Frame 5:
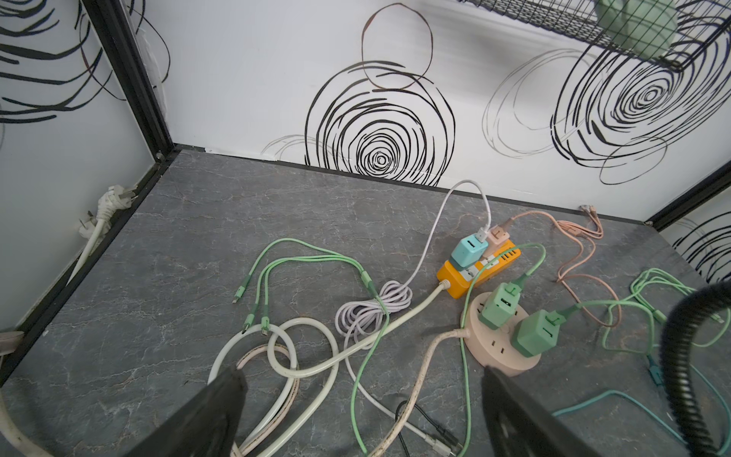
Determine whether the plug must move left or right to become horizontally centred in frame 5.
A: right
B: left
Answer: B
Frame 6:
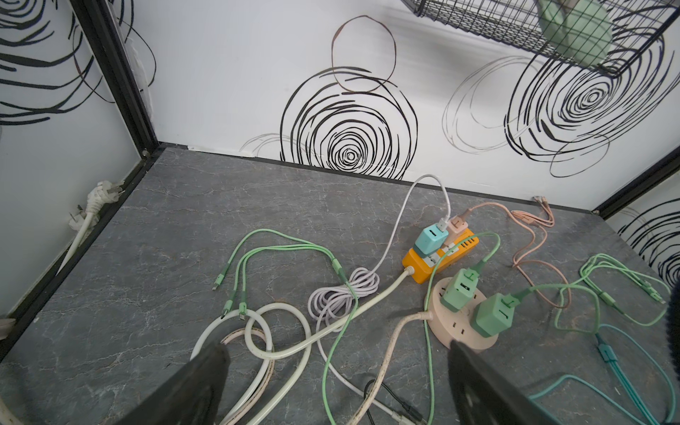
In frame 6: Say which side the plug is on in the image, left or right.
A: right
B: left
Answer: A
